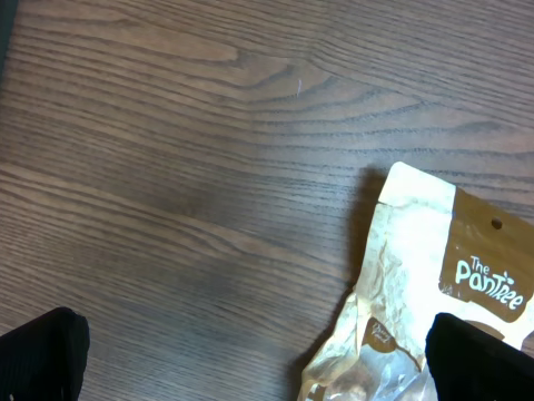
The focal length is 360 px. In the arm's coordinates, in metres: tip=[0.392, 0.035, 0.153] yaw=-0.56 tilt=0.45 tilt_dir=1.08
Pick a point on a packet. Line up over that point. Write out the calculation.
Packet: at (460, 261)
Going straight down, the gripper lands at: (258, 248)
Gap right in the picture ≈ 0.115 m
Gap up in the picture ≈ 0.000 m
Picture right, in the arm's axes = (cos(yaw), sin(yaw)) = (cos(-0.56), sin(-0.56)) = (0.847, -0.531)
Picture up, in the arm's axes = (-sin(yaw), cos(yaw)) = (0.531, 0.847)
Move = gap right · picture right + gap up · picture up = 0.115 · (0.847, -0.531) + 0.000 · (0.531, 0.847) = (0.097, -0.061) m
Target = tip + move = (0.392, 0.035) + (0.097, -0.061) = (0.489, -0.026) m
Length of the move = √(0.097² + (-0.061)²) = 0.115 m
Lined up to begin with (within 0.02 m)? 0.115 ≥ 0.02, so no
